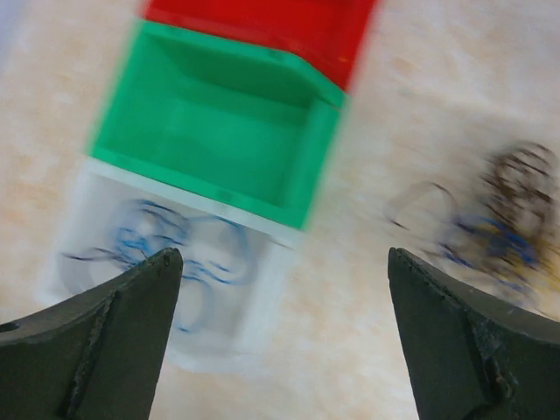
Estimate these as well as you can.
Question: Check whether the distance from the camera to the white bin seen at (256, 298) is below 600mm.
[A] Yes
[B] No
Answer: [A]

Question: Check whether the distance from the camera to point (280, 388) is below 100mm.
[A] No
[B] Yes
Answer: [A]

Question: Check whether the distance from the camera to point (356, 191) is below 200mm.
[A] No
[B] Yes
Answer: [A]

Question: Check whether the distance from the camera to point (472, 273) is below 200mm.
[A] No
[B] Yes
Answer: [A]

Question: Check whether the distance from the camera to point (280, 115) is below 700mm.
[A] Yes
[B] No
Answer: [A]

